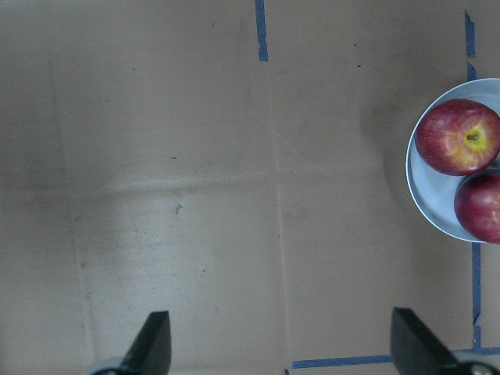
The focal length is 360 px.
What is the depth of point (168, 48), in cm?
41.9
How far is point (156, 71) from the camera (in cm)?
42.1
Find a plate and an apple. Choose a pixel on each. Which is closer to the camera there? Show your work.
Plate: at (433, 189), depth ≈ 41.5 cm
Apple: at (457, 136), depth ≈ 35.0 cm
Compare the depths: 35.0 < 41.5
Closer to the camera: apple
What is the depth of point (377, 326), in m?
0.44
